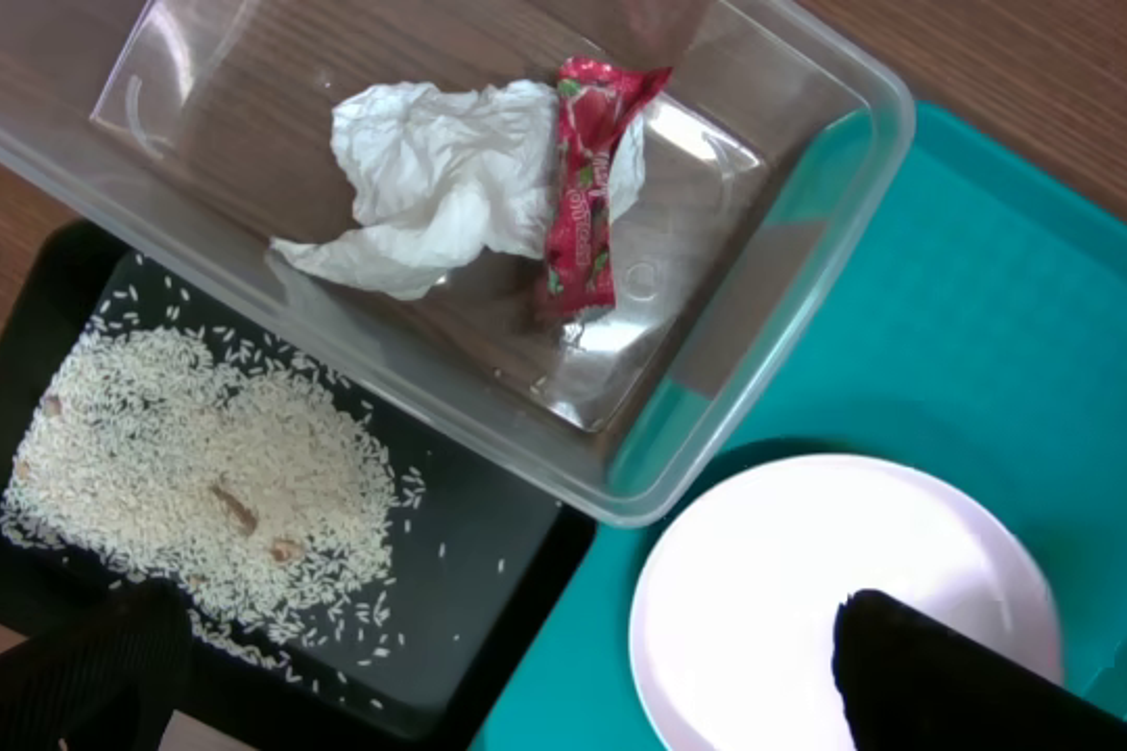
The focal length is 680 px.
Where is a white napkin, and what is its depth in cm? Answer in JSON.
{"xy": [445, 155], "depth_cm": 28.0}
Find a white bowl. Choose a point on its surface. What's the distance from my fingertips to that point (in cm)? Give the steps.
Where the fingertips would meet: at (510, 617), depth ≈ 9.5 cm
White bowl: at (827, 524), depth ≈ 34.2 cm
Ahead = object depth - fingertip depth = 34.2 - 9.5 = 24.7 cm
Right of the fingertips ≈ 15.8 cm
Down from the fingertips ≈ 4.1 cm
Distance = √(ahead² + right² + down²) = √(24.7² + 15.8² + 4.1²) = 29.6 cm
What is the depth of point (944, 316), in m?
0.335
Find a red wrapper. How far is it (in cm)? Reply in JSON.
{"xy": [608, 92], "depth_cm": 29.9}
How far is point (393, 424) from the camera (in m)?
0.335
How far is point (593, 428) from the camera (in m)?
0.340
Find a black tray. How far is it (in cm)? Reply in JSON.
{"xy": [437, 685], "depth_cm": 35.4}
